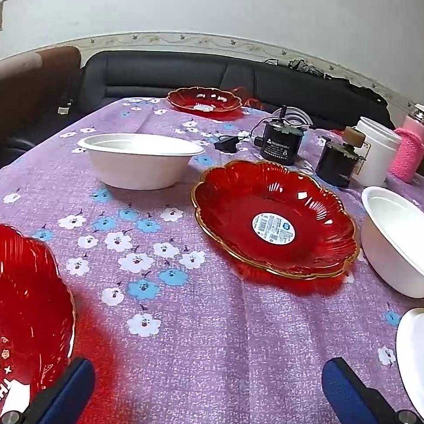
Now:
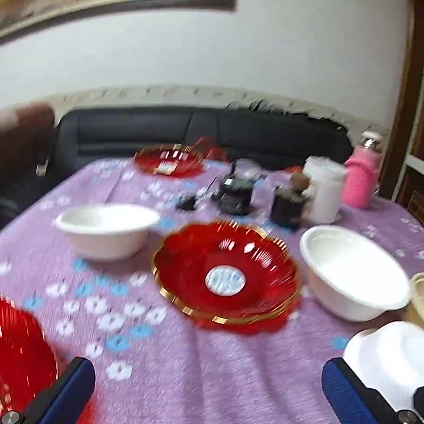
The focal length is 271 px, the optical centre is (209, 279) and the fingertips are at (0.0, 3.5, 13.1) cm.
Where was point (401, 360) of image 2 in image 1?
out of view
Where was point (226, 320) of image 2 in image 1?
[279, 272]
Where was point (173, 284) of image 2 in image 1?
[216, 224]
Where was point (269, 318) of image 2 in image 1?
[326, 278]
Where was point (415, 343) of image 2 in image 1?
out of view
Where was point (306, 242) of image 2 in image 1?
[367, 200]
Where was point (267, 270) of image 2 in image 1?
[321, 223]
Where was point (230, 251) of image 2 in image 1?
[279, 197]
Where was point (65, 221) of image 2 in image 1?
[89, 143]
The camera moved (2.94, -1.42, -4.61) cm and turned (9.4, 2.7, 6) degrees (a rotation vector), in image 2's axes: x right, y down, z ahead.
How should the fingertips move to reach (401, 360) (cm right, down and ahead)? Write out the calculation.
Match in image 1: out of view, so can't triangulate
Depth ≈ 18.5 cm
Right of the camera ≈ 16.8 cm
Down from the camera ≈ 7.1 cm
Offset = (right, down, depth) - fingertips = (16.8, 7.1, 18.5) - (0.0, 3.5, 13.1) = (16.8, 3.6, 5.4) cm
Is that point where the fingertips would close? no
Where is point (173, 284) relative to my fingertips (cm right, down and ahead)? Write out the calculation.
Match in image 1: (216, 224)
Lens distortion: small
Corrected for the turn = (216, 224) rotated by (-9.4, -2.7, -6) degrees = (200, 269)
Shift in x = 200 - 173 = 27 px
Pixels from centre = 200 - 209 = -9 px
Depth = (focal length × move right - pixels from centre × move ahead) / shift = (271 × 2.94 - (-9) × (-4.61)) / 27 = (796.74 - 41.49) / 27 = 755.25 / 27 = 28.0 cm
Right of the camera = (x - centre x) × depth / focal length = (173 - 209) × 28.0 / 271 = -3.7 cm
Down from the camera = (y - centre y) × depth / focal length = (284 - 279) × 28.0 / 271 = 0.5 cm
Offset = (right, down, depth) - fingertips = (-3.7, 0.5, 28.0) - (0.0, 3.5, 13.1) = (-3.7, -3.0, 14.9) cm
Is that point where the fingertips would close? no
